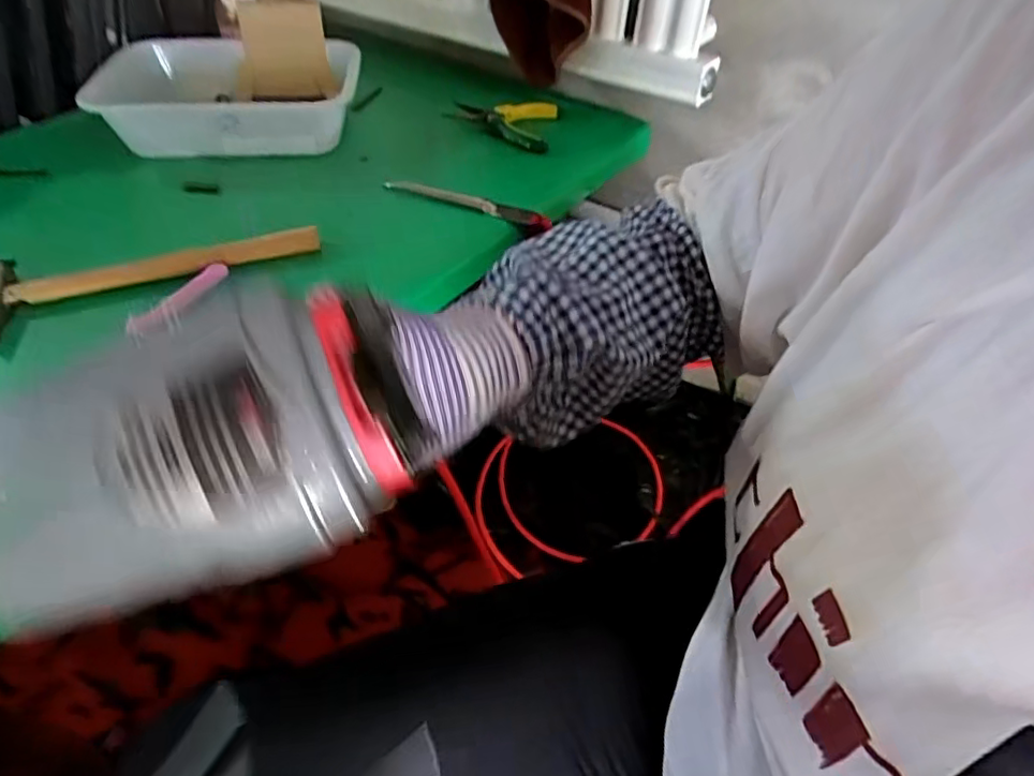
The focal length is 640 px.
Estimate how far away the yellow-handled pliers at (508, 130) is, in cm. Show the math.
Opposite edges: (445, 113), (548, 144)
Real span parallel to the image plane ≈ 13.3 cm
Apparent span = √((548 - 445)² + (144 - 113)²) = 108 px
Depth = focal length × real span / apparent span = 640 × 13.3 / 108 = 78.8 cm
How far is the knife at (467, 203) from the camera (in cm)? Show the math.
Opposite edges: (387, 182), (552, 225)
Real span parallel to the image plane ≈ 17.9 cm
Apparent span = √((552 - 387)² + (225 - 182)²) = 171 px
Depth = focal length × real span / apparent span = 640 × 17.9 / 171 = 67.0 cm
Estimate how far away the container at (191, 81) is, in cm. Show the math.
Opposite edges: (75, 98), (354, 98)
Real span parallel to the image plane ≈ 31.9 cm
Apparent span = 354 - 75 = 279 px
Depth = focal length × real span / apparent span = 640 × 31.9 / 279 = 73.2 cm
